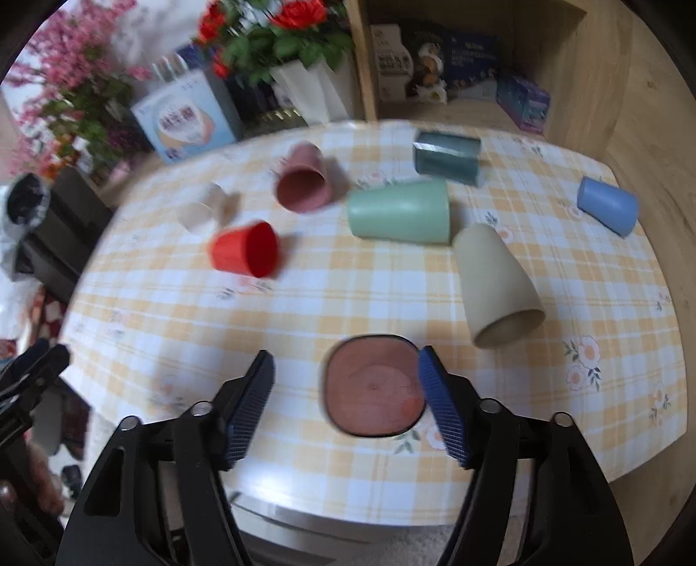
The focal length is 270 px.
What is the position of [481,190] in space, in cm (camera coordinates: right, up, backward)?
(19.6, 14.0, -32.9)

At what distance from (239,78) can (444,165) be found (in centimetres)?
40.7

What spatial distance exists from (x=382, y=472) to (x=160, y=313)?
33.8 cm

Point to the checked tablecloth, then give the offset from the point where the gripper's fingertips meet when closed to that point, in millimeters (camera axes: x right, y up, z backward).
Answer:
(348,305), offset (4, 21, -145)

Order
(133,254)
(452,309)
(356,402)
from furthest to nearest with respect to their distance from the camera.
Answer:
(133,254) > (452,309) > (356,402)

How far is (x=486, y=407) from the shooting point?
0.221 feet

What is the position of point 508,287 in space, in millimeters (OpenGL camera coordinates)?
(130, 2, -184)

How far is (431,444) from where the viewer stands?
19.4 cm

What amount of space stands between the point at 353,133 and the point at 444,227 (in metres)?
0.304

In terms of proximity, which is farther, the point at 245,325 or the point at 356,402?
the point at 245,325

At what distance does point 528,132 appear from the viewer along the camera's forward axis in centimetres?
44.4

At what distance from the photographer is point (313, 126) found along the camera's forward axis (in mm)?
490

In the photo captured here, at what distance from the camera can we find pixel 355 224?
0.926 feet

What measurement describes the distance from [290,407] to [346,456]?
0.068m

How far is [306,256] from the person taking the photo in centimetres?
31.5

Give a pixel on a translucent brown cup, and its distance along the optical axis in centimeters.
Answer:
(374,385), 13.6 centimeters

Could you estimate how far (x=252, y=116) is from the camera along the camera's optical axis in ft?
2.076

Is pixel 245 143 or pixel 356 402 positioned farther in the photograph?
pixel 245 143

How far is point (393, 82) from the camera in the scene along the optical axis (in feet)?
1.671
